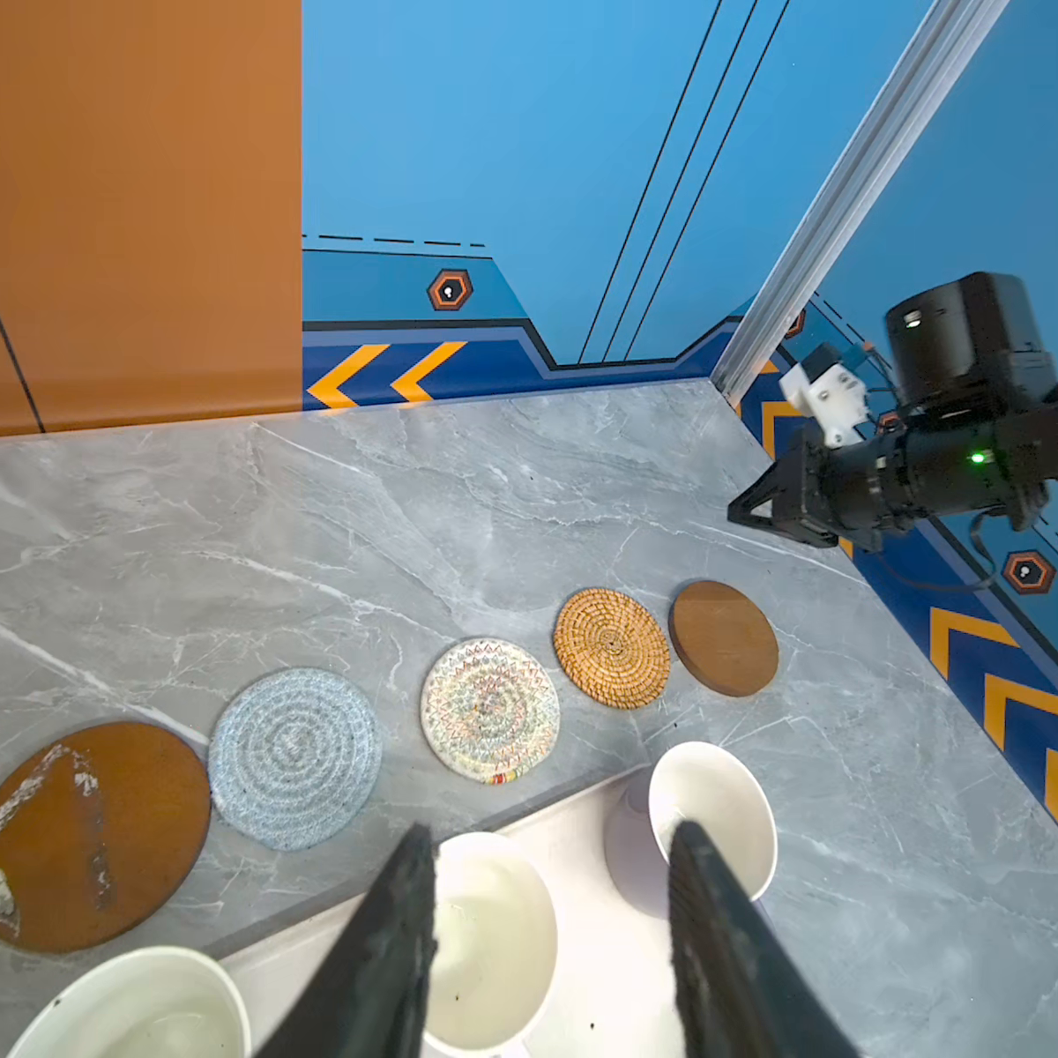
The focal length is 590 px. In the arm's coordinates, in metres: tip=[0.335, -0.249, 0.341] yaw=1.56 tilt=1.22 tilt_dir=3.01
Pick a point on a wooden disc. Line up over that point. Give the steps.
Wooden disc: at (91, 828)
Going straight down, the gripper lands at: (353, 1027)
Error right in the picture ≈ -0.159 m
Error up in the picture ≈ 0.078 m
Picture right, in the arm's axes = (cos(yaw), sin(yaw)) = (cos(1.56), sin(1.56)) = (0.011, 1.000)
Picture up, in the arm's axes = (-sin(yaw), cos(yaw)) = (-1.000, 0.011)
Move = error right × picture right + error up × picture up = -0.159 × (0.011, 1.000) + 0.078 × (-1.000, 0.011) = (-0.080, -0.158) m
Target = tip + move = (0.335, -0.249) + (-0.080, -0.158) = (0.255, -0.407) m
Distance to move = √((-0.080)² + (-0.158)²) = 0.177 m
Already lined up (within 0.02 m)? 0.177 ≥ 0.02, so no
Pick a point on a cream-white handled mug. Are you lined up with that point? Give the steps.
Cream-white handled mug: at (702, 787)
Going straight down, the gripper lands at: (353, 1027)
Error right in the picture ≈ 0.199 m
Error up in the picture ≈ 0.117 m
Picture right, in the arm's axes = (cos(yaw), sin(yaw)) = (cos(1.56), sin(1.56)) = (0.011, 1.000)
Picture up, in the arm's axes = (-sin(yaw), cos(yaw)) = (-1.000, 0.011)
Move = error right × picture right + error up × picture up = 0.199 × (0.011, 1.000) + 0.117 × (-1.000, 0.011) = (-0.115, 0.200) m
Target = tip + move = (0.335, -0.249) + (-0.115, 0.200) = (0.220, -0.049) m
Distance to move = √((-0.115)² + 0.200²) = 0.231 m
Lined up (within 0.02 m)? 0.231 ≥ 0.02, so no
